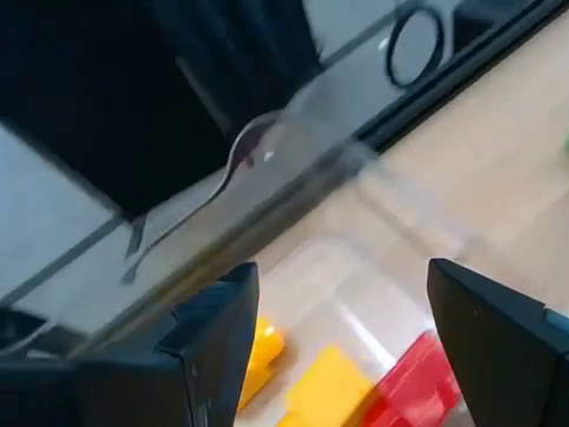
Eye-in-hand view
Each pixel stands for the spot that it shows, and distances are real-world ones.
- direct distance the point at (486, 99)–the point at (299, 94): 1.4 m
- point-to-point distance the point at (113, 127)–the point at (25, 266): 0.9 m
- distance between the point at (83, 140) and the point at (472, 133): 1.3 m
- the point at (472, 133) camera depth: 0.3 m
